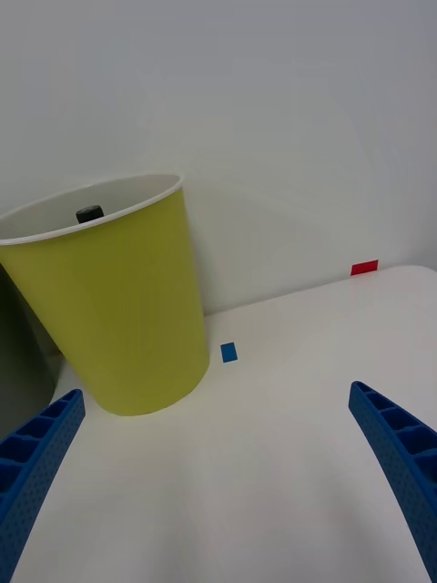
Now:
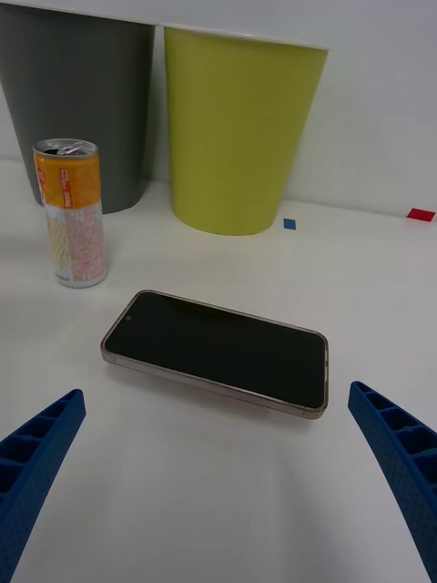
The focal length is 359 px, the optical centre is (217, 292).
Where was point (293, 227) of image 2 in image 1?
[233, 355]
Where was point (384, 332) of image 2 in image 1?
[384, 506]
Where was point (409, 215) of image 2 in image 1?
[352, 273]
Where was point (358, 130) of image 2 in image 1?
[259, 220]
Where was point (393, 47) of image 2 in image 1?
[255, 135]
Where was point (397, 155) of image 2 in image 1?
[311, 225]
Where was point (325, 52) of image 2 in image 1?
[174, 193]
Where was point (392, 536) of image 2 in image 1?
out of view
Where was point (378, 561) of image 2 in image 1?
out of view
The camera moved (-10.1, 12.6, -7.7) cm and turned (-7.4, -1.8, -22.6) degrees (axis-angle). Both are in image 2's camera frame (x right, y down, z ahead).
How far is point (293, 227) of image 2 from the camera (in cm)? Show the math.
Match in image 1: (233, 355)
Lens distortion: small
Without the rotation = (233, 355) rotated by (7.4, 1.8, 22.6) degrees = (228, 313)
Disparity in y = 313 − 227 = 86 px
Pixels from centre = 313 − 292 = 21 px
Depth = (focal length × move down − pixels from centre × move ahead) / disparity = (359 × 12.6 − 21 × (-7.7)) / 86 = (4523.4 − (-161.7)) / 86 = 4685.1 / 86 = 54.5 cm
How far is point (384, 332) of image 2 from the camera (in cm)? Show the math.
Match in image 1: (384, 506)
Lens distortion: small
Without the rotation = (384, 506) rotated by (7.4, 1.8, 22.6) degrees = (304, 496)
Disparity in y = 496 − 332 = 164 px
Pixels from centre = 496 − 292 = 204 px
Depth = (focal length × move down − pixels from centre × move ahead) / disparity = (359 × 12.6 − 204 × (-7.7)) / 164 = (4523.4 − (-1570.8)) / 164 = 6094.2 / 164 = 37.2 cm
